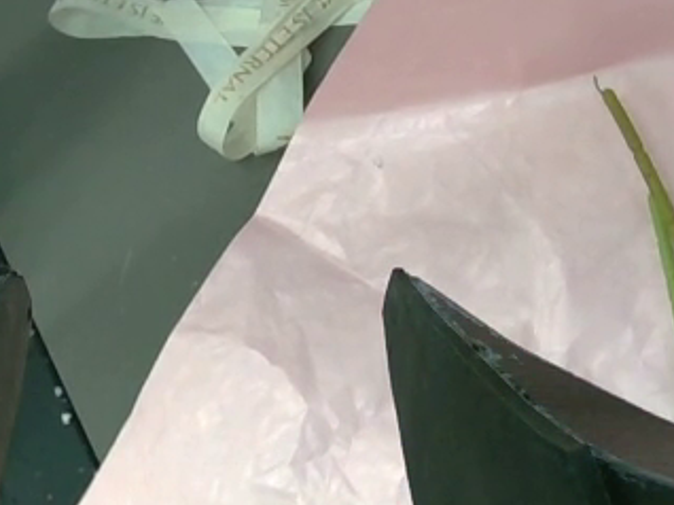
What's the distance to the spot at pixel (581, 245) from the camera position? 0.392 metres
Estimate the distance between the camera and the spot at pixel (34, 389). 0.481 metres
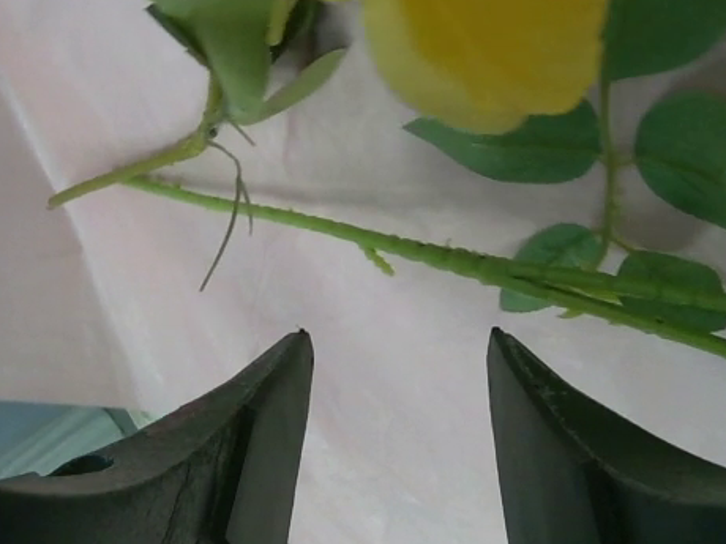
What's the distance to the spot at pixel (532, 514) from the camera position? 0.096 metres
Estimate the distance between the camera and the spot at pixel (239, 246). 0.262 metres
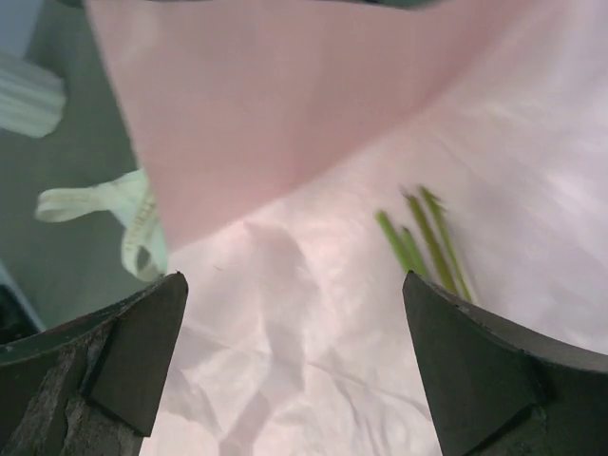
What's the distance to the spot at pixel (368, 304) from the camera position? 0.252 metres
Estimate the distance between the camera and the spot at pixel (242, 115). 0.188 metres
